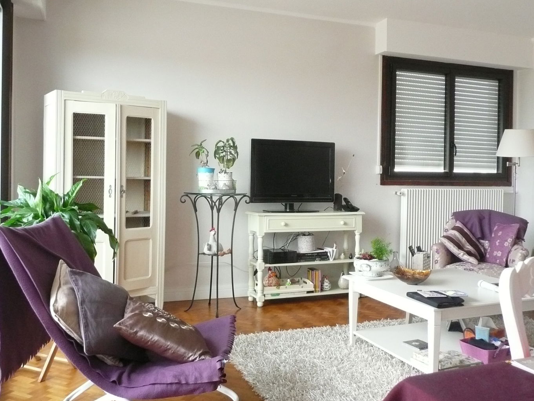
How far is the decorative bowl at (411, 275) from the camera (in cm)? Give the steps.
Endpoints: (391, 271), (429, 276)
Physical size ~ 23.1 cm
Size in pixels = sqrt((429 - 391)**2 + (276 - 271)**2) = 38 px
Focal length ~ 510 px
Depth = focal length * physical size / size in pixels = 510 * 23.1 / 38 = 310.0 cm
